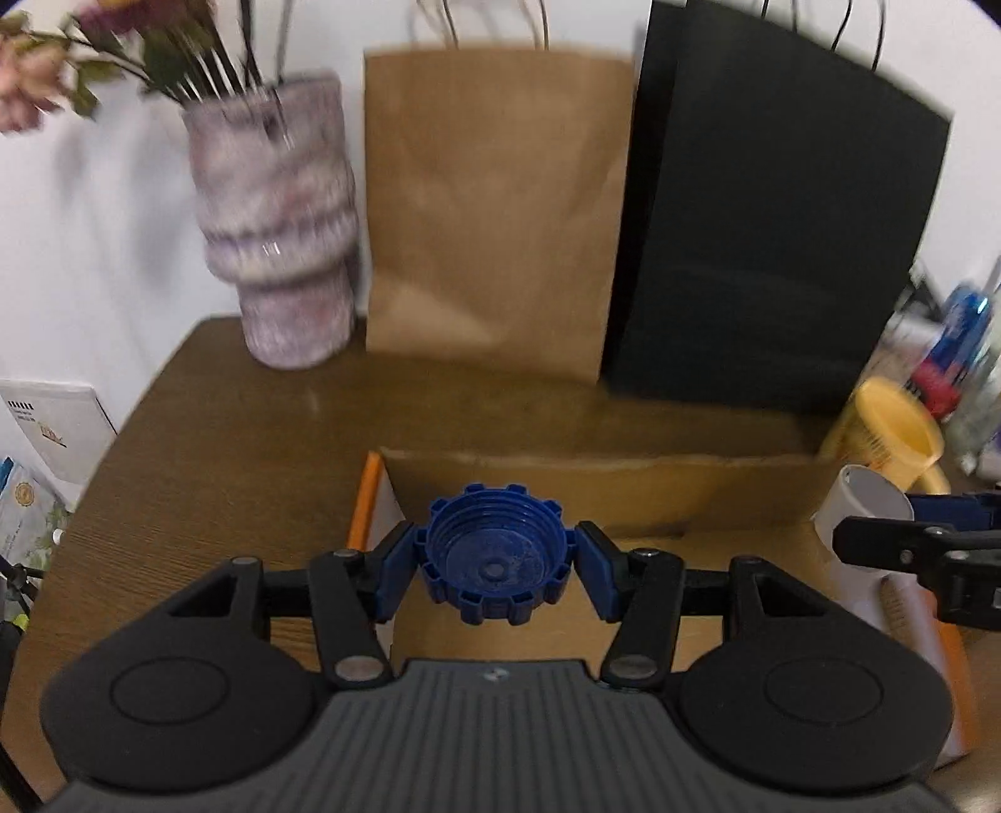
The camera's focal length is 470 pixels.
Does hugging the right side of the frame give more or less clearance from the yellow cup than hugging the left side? less
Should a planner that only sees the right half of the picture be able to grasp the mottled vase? no
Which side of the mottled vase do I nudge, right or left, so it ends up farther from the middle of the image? right
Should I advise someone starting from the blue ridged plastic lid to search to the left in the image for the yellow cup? no
